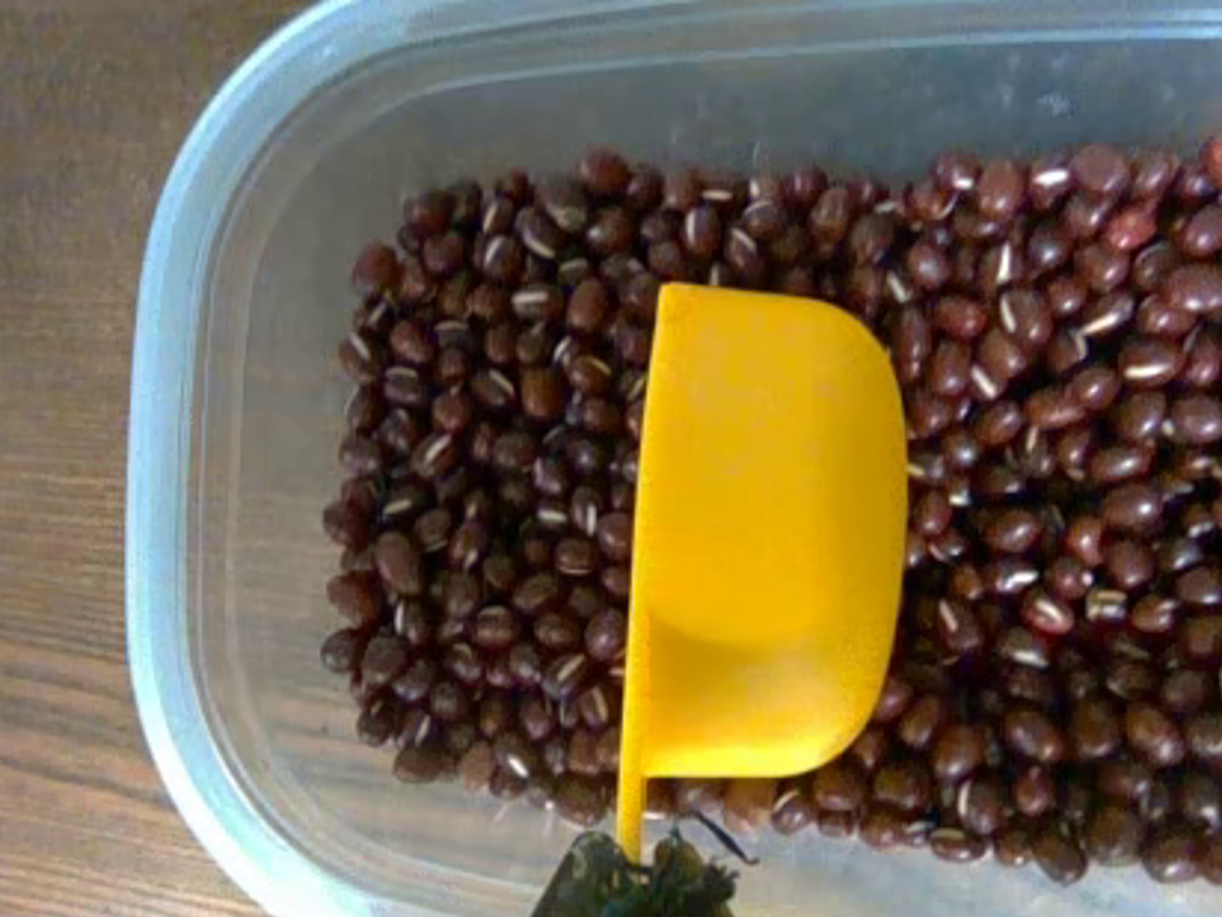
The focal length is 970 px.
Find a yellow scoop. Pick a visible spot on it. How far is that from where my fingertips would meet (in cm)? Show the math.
Where the fingertips would meet: at (642, 887), depth ≈ 9.5 cm
Yellow scoop: at (775, 494), depth ≈ 10.4 cm
Ahead = object depth - fingertip depth = 10.4 - 9.5 = 0.9 cm
Right of the fingertips ≈ 1.4 cm
Down from the fingertips ≈ -3.9 cm
Total distance = sqrt(ahead^2 + right^2 + down^2) = sqrt(0.9^2 + 1.4^2 + (-3.9)^2) = 4.2 cm
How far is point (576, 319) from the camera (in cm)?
13.6
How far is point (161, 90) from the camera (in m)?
0.203
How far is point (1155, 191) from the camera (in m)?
0.117
